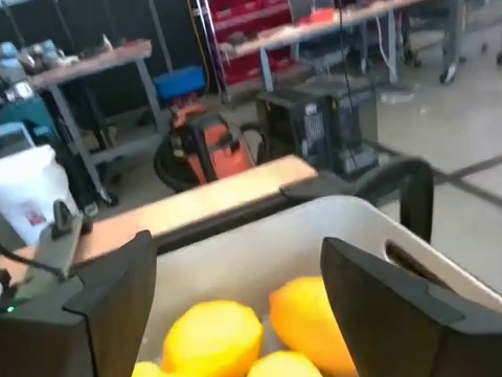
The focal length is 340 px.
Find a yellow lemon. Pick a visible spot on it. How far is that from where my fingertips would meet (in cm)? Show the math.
Where the fingertips would meet: at (245, 248), depth: about 10.9 cm
Yellow lemon: at (215, 334), depth: about 19.7 cm
Ahead = object depth - fingertip depth = 19.7 - 10.9 = 8.8 cm
Right of the fingertips: about -0.8 cm
Down from the fingertips: about 6.5 cm
Distance = sqrt(ahead^2 + right^2 + down^2) = sqrt(8.8^2 + (-0.8)^2 + 6.5^2) = 11.0 cm
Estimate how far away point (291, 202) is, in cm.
35.5
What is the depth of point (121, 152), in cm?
244.7
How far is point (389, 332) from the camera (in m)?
0.074
